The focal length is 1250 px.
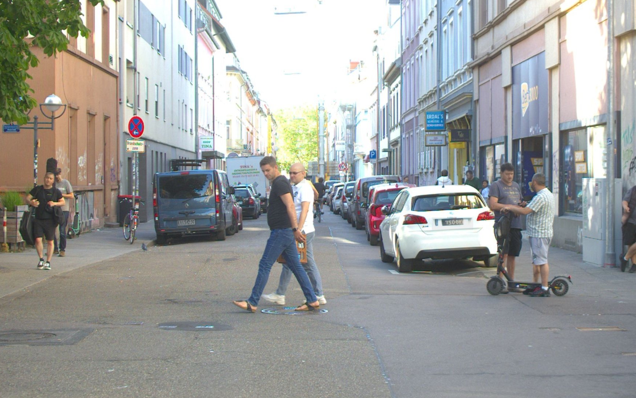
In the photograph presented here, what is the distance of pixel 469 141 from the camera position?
139 ft

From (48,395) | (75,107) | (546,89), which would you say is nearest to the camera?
(48,395)

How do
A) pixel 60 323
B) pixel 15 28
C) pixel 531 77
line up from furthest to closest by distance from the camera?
pixel 531 77, pixel 15 28, pixel 60 323

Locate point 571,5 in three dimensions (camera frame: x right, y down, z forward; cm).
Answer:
(534, -404, 2646)

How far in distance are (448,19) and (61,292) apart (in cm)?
3648

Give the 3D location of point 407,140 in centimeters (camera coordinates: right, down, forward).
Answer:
(523, -336, 7299)

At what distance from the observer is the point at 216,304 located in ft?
51.4

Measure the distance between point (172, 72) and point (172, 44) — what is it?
1379mm

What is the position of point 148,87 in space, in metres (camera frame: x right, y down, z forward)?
(-6.38, -4.17, 47.11)

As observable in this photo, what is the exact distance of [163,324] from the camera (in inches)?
533

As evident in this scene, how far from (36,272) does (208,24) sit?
182ft

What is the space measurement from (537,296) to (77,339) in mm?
7151

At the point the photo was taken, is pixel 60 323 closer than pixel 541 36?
Yes

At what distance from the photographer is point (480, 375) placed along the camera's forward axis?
9994mm

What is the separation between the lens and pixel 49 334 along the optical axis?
12.7m

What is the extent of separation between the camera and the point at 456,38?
48312 mm

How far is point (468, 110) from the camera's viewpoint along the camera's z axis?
4386 centimetres

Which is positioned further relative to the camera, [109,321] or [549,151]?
[549,151]

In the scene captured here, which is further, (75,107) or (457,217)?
(75,107)

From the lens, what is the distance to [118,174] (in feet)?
134

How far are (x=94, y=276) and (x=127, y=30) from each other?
23759mm

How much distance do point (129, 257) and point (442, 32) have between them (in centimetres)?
2972

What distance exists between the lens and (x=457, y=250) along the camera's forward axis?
21.3 metres
